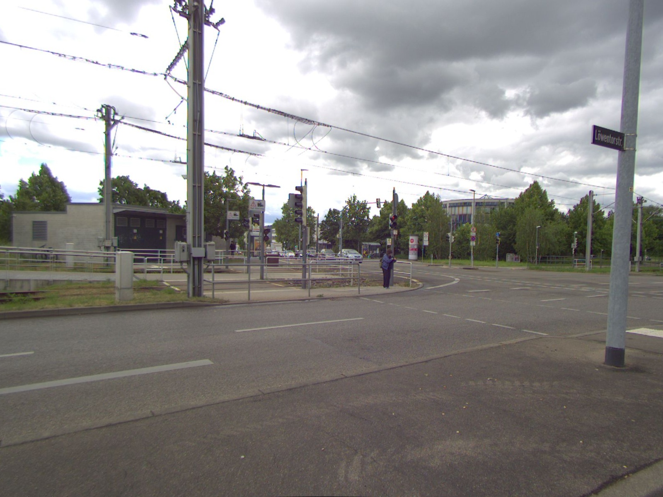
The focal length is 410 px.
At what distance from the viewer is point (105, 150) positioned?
2185cm

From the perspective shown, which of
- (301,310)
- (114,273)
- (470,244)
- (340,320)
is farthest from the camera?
(470,244)

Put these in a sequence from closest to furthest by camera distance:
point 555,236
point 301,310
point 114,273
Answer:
point 301,310 < point 114,273 < point 555,236

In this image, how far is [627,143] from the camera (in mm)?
4966

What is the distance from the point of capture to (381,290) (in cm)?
1413

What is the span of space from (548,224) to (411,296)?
5470 cm

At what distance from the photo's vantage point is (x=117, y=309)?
356 inches

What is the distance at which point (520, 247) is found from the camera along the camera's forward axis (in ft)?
184

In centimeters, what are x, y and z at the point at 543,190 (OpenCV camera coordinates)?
(3409, -890, 6633)

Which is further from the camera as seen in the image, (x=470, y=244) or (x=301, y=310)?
(x=470, y=244)

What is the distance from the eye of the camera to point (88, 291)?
11359 mm

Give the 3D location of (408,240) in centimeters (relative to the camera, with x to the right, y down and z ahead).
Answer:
(1231, -128, 6578)

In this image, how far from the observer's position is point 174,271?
61.8 feet

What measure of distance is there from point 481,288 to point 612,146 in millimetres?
11816

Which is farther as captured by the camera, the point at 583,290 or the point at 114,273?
the point at 583,290

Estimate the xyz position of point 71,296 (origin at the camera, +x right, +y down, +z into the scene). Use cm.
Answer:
(-688, 122, 1068)

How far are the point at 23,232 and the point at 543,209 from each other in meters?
66.1

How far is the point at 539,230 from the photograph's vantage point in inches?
2221

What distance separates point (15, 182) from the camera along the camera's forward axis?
129ft

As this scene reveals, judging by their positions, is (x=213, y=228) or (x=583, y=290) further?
(x=213, y=228)

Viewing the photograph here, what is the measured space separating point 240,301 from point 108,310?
310cm

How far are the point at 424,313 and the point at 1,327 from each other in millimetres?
8245

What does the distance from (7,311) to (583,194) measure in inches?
3067
